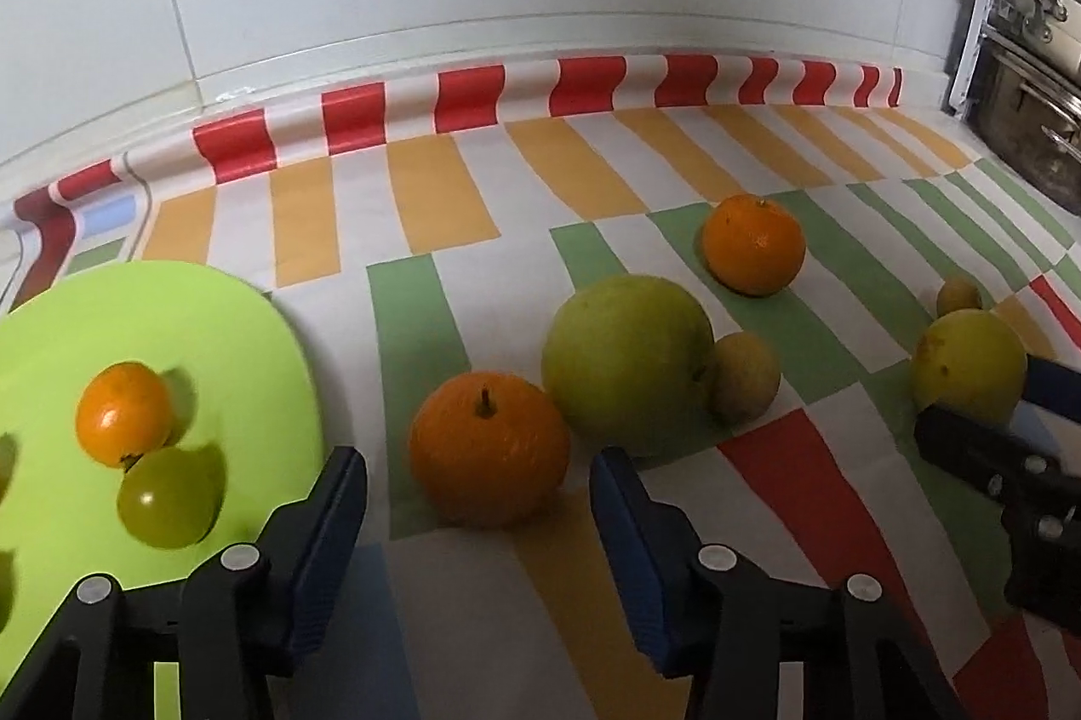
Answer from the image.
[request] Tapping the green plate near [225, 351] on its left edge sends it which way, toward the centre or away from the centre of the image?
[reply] toward the centre
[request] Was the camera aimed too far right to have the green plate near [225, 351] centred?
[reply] yes
